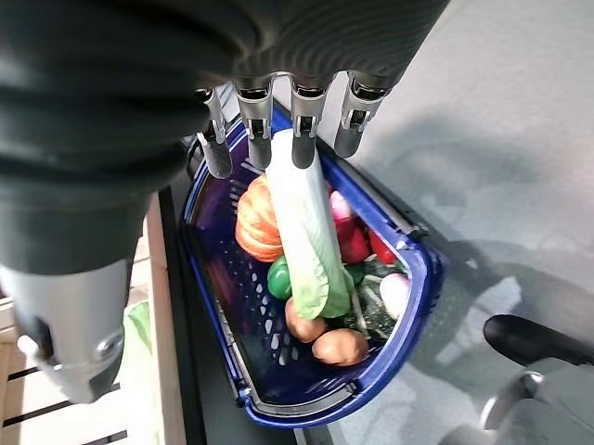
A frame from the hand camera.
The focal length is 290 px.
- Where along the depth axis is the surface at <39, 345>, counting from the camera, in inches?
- About 2.6 in.
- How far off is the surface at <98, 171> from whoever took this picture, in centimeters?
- Estimated at 5.3 cm.
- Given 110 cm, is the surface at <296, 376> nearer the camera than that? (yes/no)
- Yes
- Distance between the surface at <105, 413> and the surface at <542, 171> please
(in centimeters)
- Looks like 92.5 cm.
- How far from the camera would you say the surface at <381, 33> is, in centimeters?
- Around 6.9 cm.
